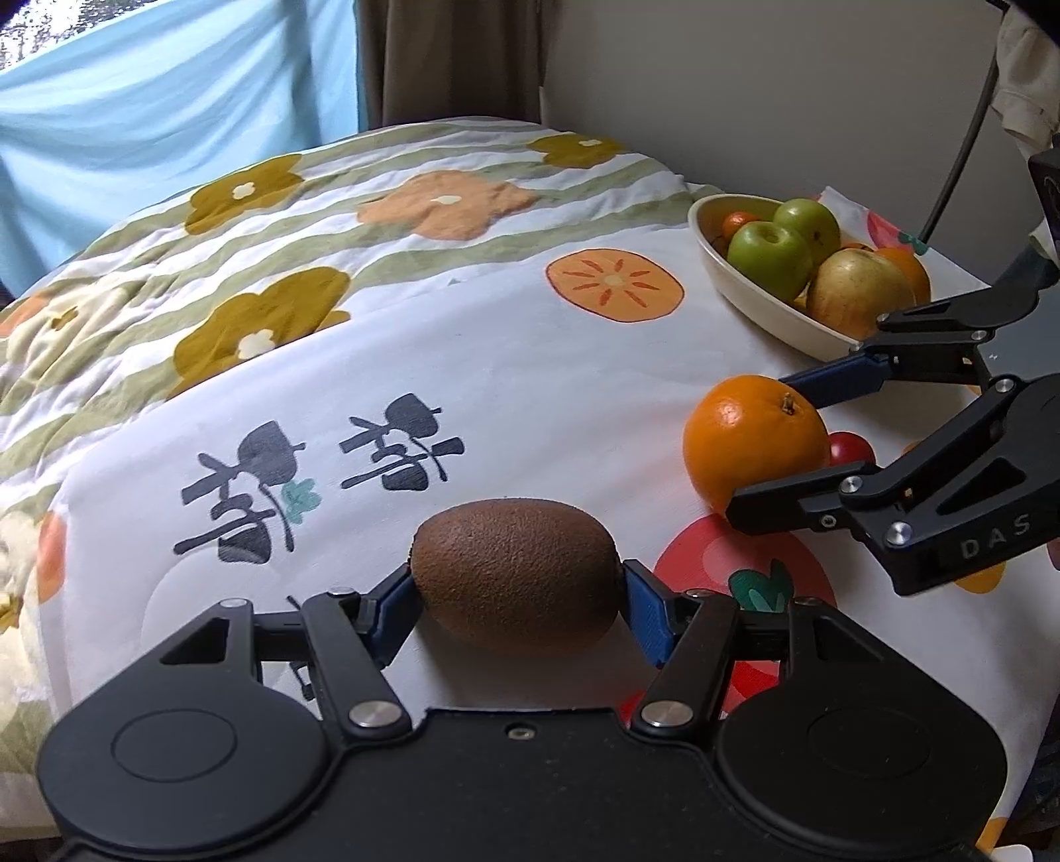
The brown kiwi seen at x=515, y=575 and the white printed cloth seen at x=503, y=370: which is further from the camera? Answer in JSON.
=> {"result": "white printed cloth"}
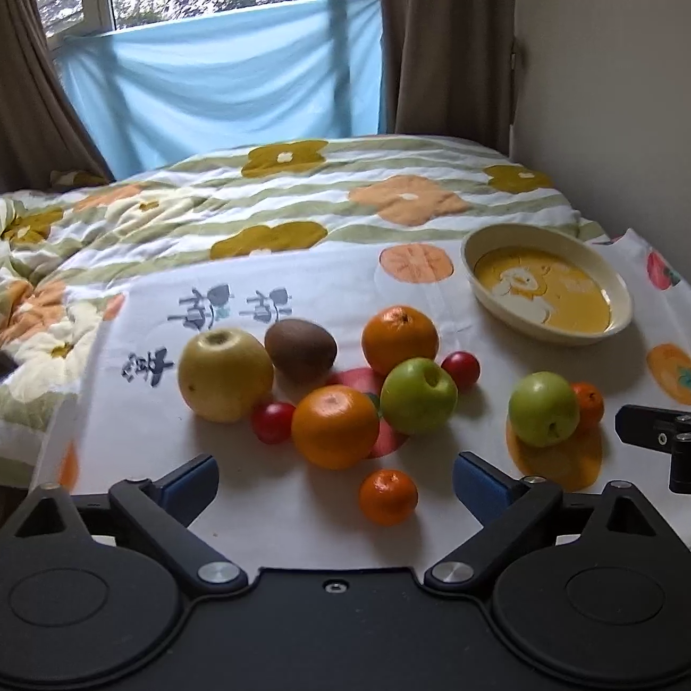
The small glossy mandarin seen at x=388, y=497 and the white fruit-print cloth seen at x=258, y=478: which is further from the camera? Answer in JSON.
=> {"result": "white fruit-print cloth"}
